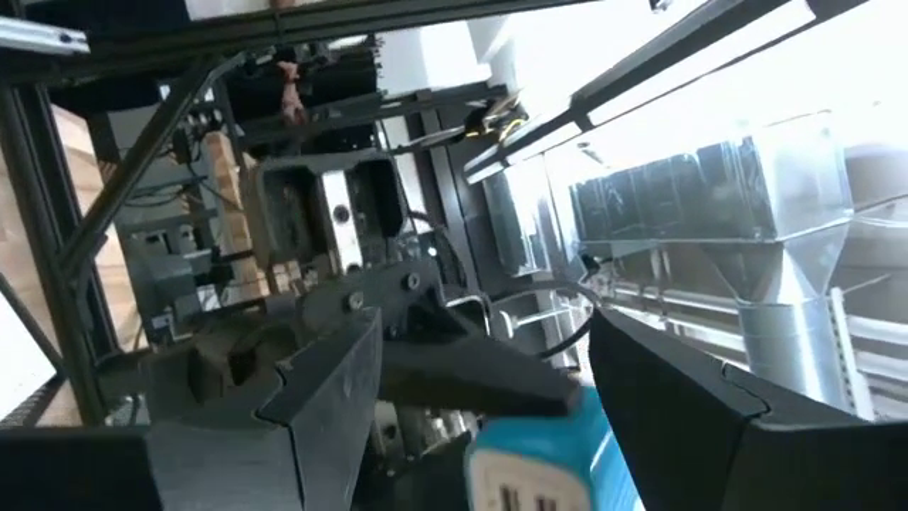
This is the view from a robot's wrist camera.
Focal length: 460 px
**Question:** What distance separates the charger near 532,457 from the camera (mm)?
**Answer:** 94 mm.

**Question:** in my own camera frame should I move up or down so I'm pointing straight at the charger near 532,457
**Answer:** Down.

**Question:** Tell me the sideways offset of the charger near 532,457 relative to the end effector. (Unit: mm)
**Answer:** Right by 6 mm.

